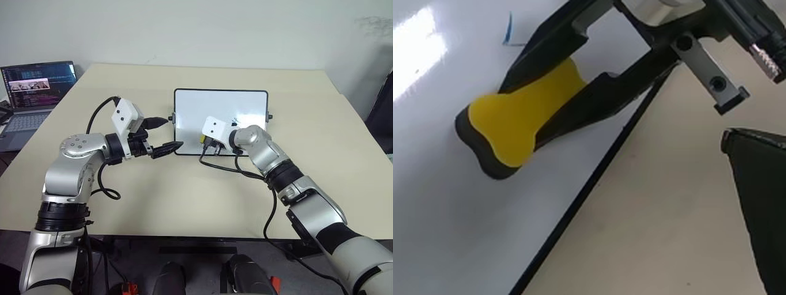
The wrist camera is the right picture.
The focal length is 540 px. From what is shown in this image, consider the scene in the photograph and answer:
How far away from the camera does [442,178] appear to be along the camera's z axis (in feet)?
0.78

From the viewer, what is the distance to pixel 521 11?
0.29m

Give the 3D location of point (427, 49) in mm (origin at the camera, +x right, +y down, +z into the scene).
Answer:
(-78, -47, 248)

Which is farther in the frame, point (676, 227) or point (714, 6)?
point (676, 227)

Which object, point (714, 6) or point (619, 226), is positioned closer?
point (714, 6)

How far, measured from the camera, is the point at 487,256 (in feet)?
0.80

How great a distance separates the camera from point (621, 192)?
0.980 feet

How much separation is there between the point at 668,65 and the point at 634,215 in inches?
3.93

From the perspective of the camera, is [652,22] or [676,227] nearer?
[652,22]

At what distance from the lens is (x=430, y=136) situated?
0.24 metres

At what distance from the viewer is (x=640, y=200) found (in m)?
0.30

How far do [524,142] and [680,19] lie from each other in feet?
0.29

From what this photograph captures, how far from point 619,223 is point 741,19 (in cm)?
15.4

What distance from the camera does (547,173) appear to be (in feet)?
0.89

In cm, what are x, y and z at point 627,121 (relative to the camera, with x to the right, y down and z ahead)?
(2.1, -1.5, 31.5)

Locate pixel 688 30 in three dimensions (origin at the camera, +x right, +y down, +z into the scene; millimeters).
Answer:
(35, -43, 198)

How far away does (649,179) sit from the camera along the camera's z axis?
0.30 m

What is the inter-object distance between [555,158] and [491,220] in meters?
0.05

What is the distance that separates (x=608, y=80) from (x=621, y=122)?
92 millimetres

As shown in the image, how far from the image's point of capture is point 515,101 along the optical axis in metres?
0.24

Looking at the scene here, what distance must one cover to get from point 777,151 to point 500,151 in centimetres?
15.9
